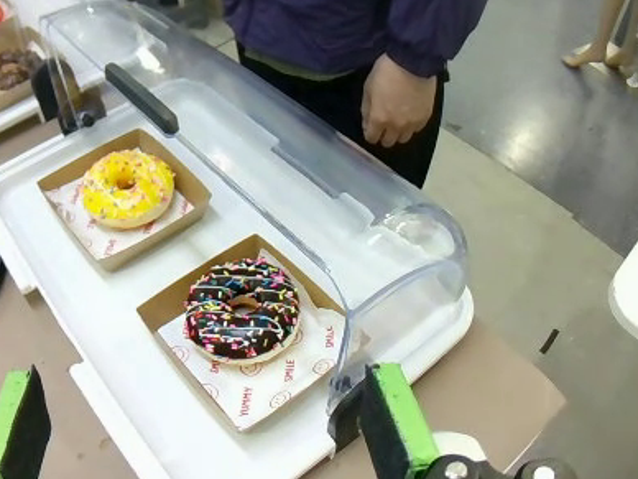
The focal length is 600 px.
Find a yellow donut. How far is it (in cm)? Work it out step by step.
Location: (127, 191)
Opposite edges: (83, 189), (173, 189)
Size in the image = 173 - 83 = 90 px
Physical size ≈ 9.2 cm
Distance from the camera = focal length × physical size / size in the image = 600 × 9.2 / 90 = 61.3 cm
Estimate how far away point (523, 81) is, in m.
2.061
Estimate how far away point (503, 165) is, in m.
1.750
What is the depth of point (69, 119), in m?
0.647
